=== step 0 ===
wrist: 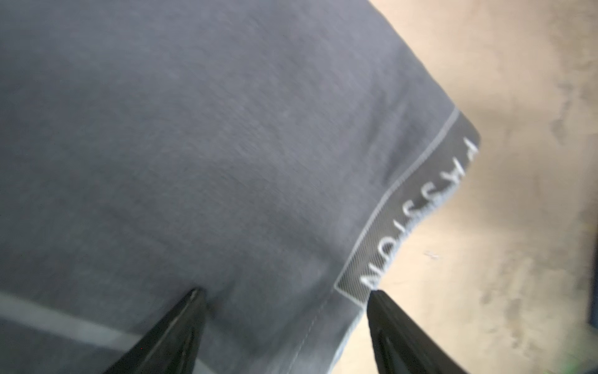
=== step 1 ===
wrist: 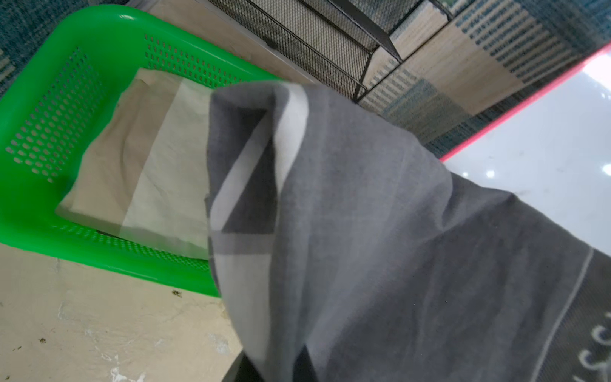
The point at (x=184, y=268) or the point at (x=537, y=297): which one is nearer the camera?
The point at (x=537, y=297)

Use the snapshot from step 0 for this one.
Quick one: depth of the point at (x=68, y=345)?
About 7.4 cm

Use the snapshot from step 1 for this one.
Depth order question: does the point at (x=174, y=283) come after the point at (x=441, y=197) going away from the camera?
Yes

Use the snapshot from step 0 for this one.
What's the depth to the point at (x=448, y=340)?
About 15.5 cm

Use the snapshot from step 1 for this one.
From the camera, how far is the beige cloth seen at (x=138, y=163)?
About 26.2 cm

